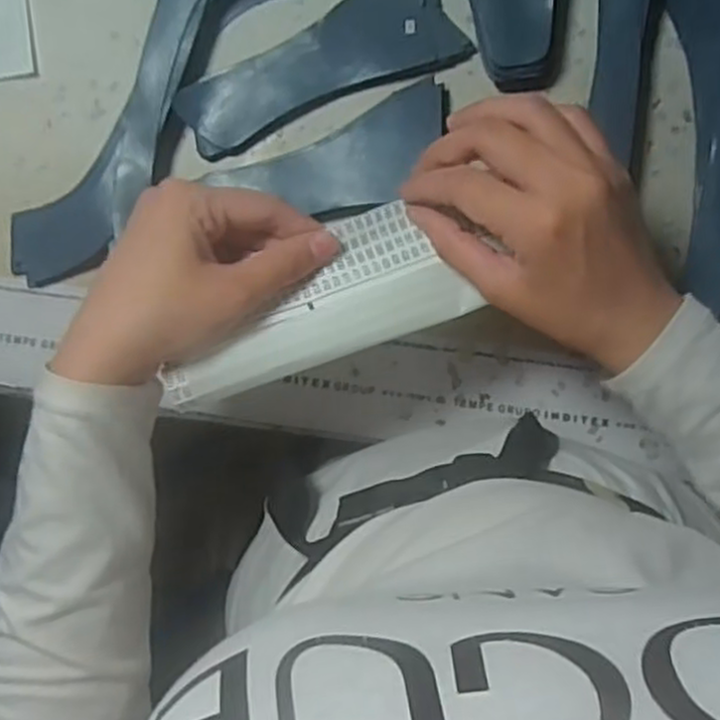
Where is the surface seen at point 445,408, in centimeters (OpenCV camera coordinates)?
(5.2, 2.9, 45.4)

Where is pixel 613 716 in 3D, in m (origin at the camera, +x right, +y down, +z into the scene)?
(0.056, 0.079, 0.165)

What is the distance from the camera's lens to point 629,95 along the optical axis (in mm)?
422

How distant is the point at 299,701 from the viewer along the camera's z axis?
173 millimetres

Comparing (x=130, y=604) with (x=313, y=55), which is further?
(x=313, y=55)

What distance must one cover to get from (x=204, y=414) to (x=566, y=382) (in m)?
0.220

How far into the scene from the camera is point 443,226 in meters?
0.335

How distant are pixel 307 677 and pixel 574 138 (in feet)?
0.755

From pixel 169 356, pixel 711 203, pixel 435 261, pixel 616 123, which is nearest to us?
pixel 169 356

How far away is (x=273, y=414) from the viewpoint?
0.467 m

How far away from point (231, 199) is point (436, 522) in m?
0.159

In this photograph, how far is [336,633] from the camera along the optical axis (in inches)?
7.53

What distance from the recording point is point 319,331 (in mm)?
342

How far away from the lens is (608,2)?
43.0cm

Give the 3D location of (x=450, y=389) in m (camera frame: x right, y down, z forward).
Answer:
(0.055, 0.018, 0.454)

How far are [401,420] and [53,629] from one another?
21.9cm

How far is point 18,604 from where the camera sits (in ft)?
1.027

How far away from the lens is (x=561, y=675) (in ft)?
0.571

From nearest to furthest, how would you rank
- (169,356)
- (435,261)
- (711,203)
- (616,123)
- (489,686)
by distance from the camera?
(489,686), (169,356), (435,261), (711,203), (616,123)

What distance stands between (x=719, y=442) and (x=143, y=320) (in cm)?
24.3

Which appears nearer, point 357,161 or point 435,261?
point 435,261

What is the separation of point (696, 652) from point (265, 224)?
238mm

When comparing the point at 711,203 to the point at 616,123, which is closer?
the point at 711,203
